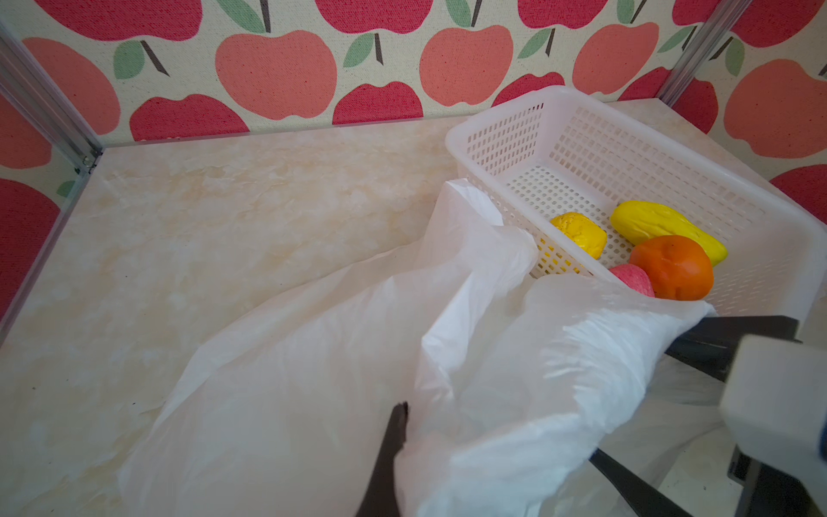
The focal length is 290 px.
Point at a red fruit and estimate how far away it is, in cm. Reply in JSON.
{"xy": [389, 103], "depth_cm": 57.4}
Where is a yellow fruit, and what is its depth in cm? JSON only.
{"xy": [642, 219], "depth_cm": 38.5}
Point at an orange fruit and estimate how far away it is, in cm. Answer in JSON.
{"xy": [673, 259], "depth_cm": 31.6}
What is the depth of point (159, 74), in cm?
45.2
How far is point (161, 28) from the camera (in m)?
0.414
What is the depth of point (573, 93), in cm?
45.0
